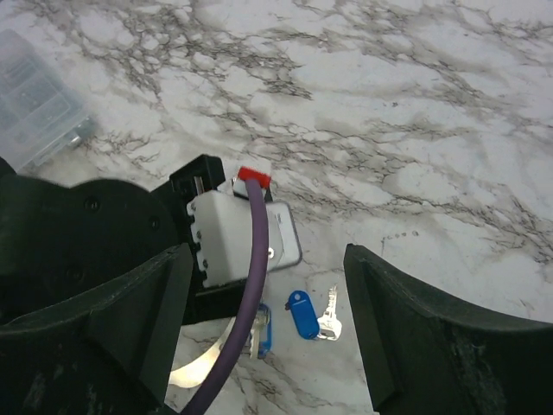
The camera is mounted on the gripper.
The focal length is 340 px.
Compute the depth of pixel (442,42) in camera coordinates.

In camera coordinates, pixel (442,42) has a depth of 0.451 metres.

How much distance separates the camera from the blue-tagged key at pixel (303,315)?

Relative to the camera, the blue-tagged key at pixel (303,315) sits at a depth of 0.340 metres.

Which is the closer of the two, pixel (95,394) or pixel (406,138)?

In this photo, of pixel (95,394) and pixel (406,138), the one closer to the camera is pixel (95,394).

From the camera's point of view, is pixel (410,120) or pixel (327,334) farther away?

Comparing how far pixel (327,334) and pixel (410,120) are from the camera, the farther is pixel (410,120).

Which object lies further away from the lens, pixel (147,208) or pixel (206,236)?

Ranking pixel (147,208) and pixel (206,236) by depth, the farther comes out as pixel (206,236).

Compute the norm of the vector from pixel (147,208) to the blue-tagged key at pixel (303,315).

The distance separating pixel (147,208) and the blue-tagged key at pixel (303,315) is roughly 0.229 metres.

